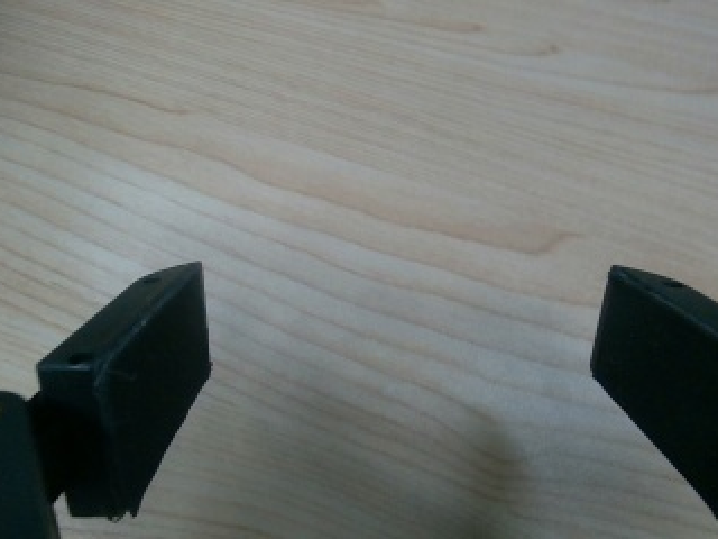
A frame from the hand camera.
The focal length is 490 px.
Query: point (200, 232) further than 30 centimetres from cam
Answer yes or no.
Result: No.
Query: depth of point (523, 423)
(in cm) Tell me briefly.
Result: Judging by eye, point (523, 423) is 12.1 centimetres from the camera.
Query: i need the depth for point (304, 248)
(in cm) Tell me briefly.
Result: The camera is separated from point (304, 248) by 14.3 centimetres.
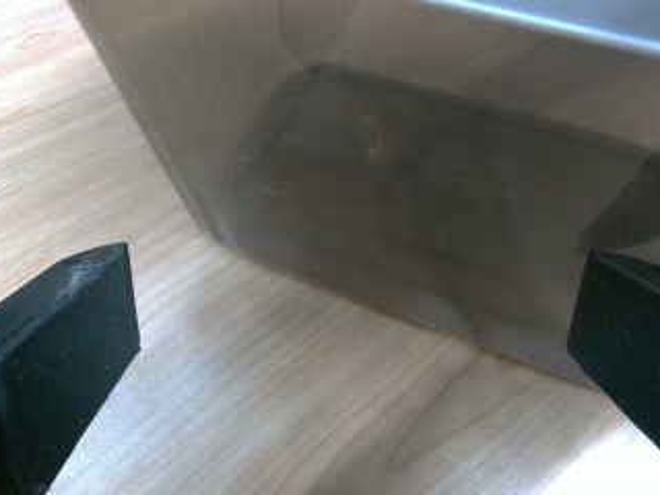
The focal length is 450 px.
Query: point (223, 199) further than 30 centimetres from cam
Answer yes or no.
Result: No.
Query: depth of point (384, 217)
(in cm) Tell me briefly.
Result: Judging by eye, point (384, 217) is 12.1 centimetres from the camera.
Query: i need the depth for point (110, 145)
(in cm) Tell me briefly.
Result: The camera is separated from point (110, 145) by 20.3 centimetres.
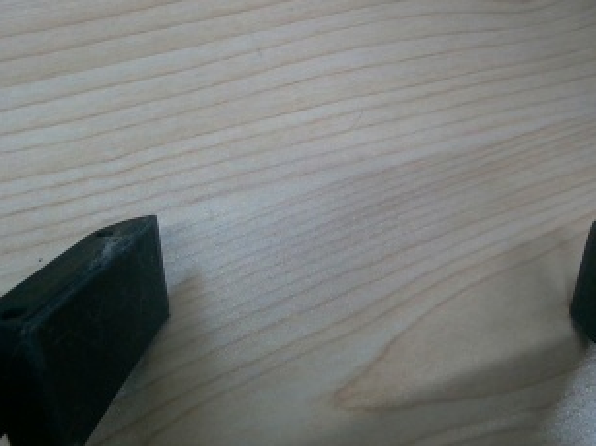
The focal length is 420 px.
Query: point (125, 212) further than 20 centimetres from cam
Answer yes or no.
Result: No.
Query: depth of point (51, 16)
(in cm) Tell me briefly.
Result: Judging by eye, point (51, 16) is 14.4 centimetres from the camera.
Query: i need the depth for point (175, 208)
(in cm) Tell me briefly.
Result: The camera is separated from point (175, 208) by 11.1 centimetres.
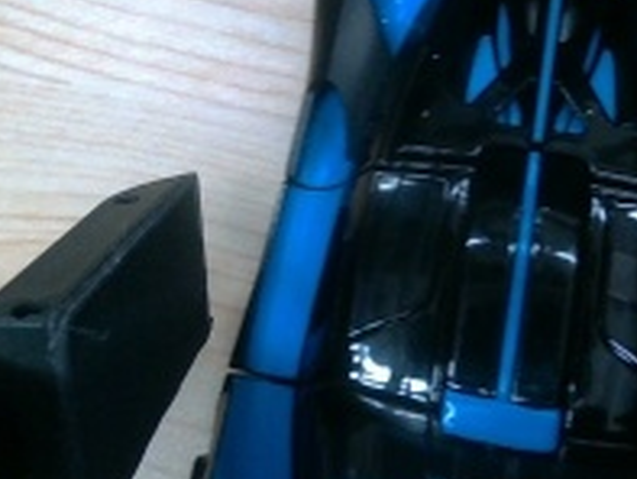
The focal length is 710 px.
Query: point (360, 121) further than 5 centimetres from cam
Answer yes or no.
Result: Yes.
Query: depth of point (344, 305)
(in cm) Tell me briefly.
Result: Judging by eye, point (344, 305) is 7.5 centimetres from the camera.
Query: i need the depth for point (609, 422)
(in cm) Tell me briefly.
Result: The camera is separated from point (609, 422) by 6.8 centimetres.
